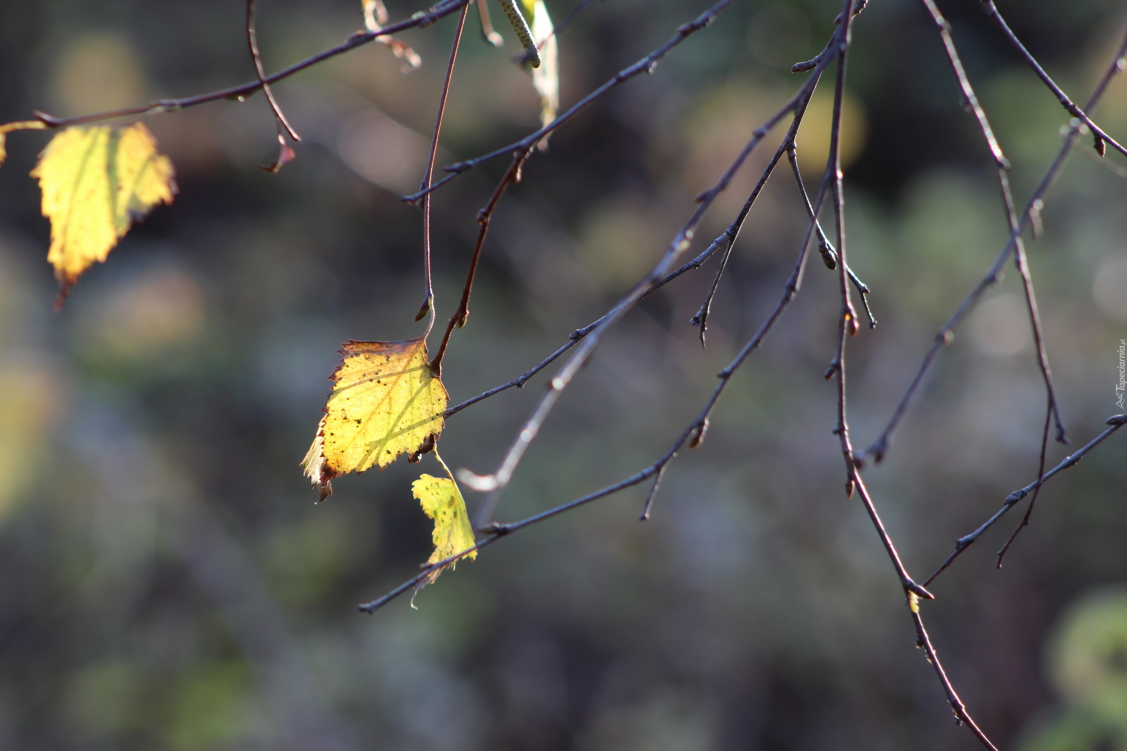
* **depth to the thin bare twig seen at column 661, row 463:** 0.194 m
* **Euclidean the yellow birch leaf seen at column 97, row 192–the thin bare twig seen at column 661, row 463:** 0.137 m
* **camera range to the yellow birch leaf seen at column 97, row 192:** 0.208 m
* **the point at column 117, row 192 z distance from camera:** 0.209 m
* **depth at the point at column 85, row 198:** 0.208 m
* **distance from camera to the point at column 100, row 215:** 0.211 m
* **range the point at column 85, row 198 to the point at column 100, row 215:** 0.005 m
